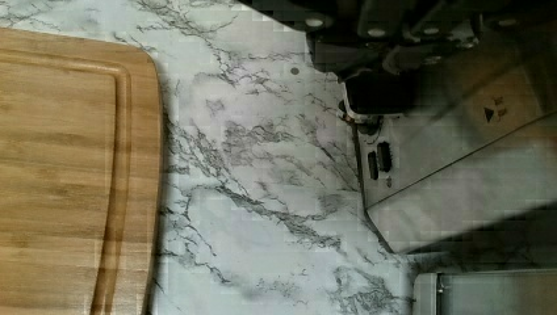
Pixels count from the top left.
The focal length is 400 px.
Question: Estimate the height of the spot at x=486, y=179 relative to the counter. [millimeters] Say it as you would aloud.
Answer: One hundred twenty-seven millimetres.

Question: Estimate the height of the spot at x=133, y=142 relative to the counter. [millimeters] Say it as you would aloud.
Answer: Nineteen millimetres.

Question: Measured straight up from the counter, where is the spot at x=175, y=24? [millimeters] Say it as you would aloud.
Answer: Zero millimetres.

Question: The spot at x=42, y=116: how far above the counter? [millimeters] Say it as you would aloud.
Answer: Nineteen millimetres.

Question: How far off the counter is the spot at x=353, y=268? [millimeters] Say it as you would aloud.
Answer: Zero millimetres.

